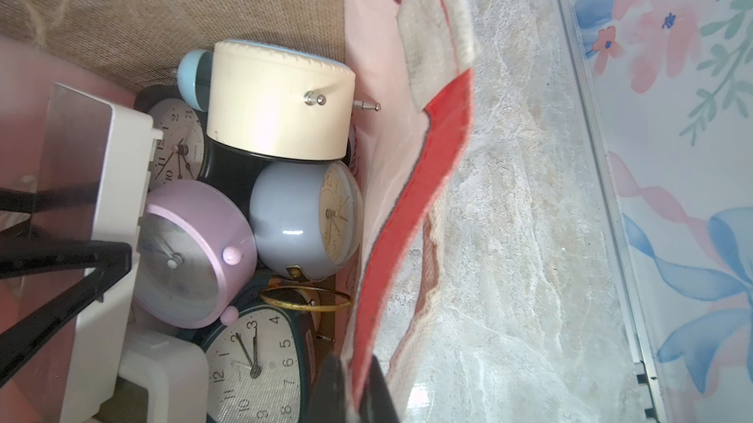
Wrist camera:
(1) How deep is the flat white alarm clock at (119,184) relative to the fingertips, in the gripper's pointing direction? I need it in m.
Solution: 0.073
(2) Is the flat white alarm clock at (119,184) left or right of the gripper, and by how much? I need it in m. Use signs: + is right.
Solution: -0.118
